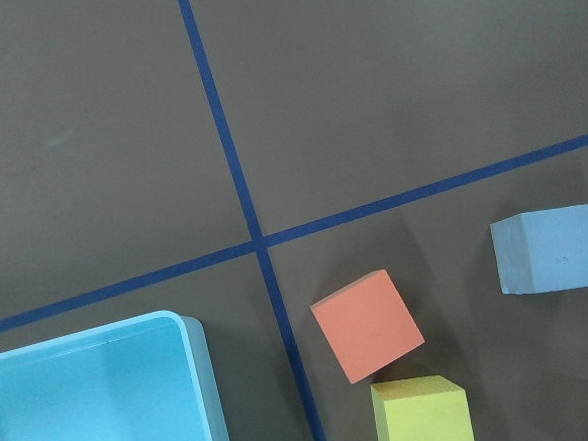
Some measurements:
1. What's the depth to point (219, 309)?
approximately 0.399 metres
2. I'd like the distance from the camera to point (490, 49).
approximately 0.433 metres
3. What's the distance from my viewpoint to point (215, 155)?
approximately 0.416 metres
4. Find the distance between point (558, 434) and the camera.
approximately 0.388 metres
